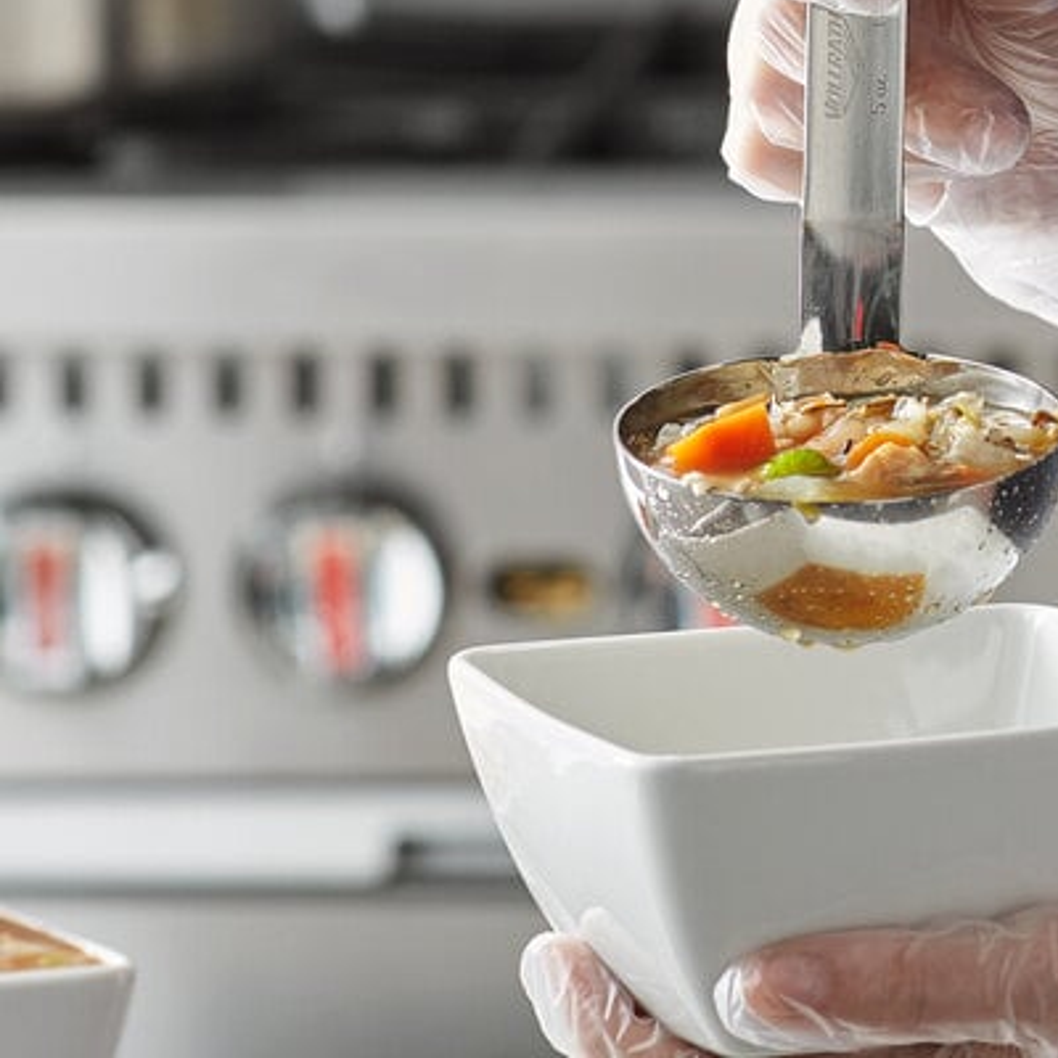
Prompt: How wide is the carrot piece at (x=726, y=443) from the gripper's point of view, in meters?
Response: Around 0.012 m across.

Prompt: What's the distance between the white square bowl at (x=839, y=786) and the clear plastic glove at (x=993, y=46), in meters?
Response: Roughly 0.247 m.

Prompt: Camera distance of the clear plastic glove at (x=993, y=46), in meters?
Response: Somewhere near 0.927 m.

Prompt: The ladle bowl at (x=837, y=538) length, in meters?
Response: Roughly 0.078 m at its longest.

